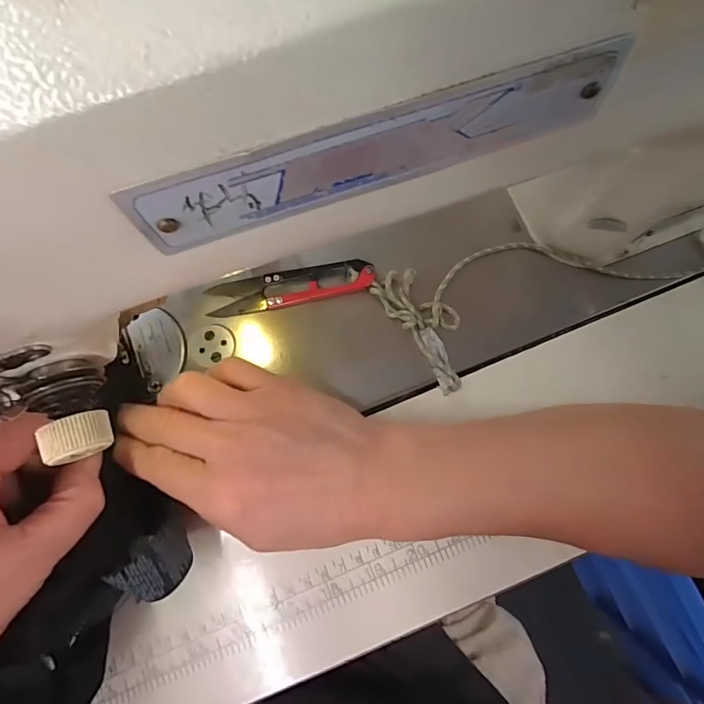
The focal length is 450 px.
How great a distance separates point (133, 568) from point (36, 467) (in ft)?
0.23

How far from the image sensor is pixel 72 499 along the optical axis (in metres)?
0.21

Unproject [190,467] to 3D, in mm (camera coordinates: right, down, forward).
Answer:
(-78, 56, 232)

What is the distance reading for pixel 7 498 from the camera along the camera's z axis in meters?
0.23

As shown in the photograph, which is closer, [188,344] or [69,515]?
[69,515]

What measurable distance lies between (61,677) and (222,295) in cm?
19.9

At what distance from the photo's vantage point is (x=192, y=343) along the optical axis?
288 millimetres

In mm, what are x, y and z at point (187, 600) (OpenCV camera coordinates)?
(-90, 135, 267)

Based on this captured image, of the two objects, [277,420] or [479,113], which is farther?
[277,420]

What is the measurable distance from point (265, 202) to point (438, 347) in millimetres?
192

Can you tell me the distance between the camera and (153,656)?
26.3cm

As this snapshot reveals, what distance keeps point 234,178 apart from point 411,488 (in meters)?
0.17

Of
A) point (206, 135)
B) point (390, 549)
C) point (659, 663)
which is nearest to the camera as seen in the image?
point (206, 135)

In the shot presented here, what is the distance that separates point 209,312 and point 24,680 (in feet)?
0.61

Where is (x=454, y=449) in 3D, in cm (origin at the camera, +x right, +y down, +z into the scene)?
(5.3, 4.9, 23.2)

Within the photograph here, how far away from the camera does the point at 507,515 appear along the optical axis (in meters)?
0.22

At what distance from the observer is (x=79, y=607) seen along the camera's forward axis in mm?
224

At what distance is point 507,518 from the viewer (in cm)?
22.3

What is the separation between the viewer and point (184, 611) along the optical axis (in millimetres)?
266

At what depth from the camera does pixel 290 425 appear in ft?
0.76

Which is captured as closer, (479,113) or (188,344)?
(479,113)

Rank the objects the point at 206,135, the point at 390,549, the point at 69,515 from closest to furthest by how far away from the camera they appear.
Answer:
the point at 206,135 < the point at 69,515 < the point at 390,549

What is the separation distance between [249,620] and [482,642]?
248 millimetres
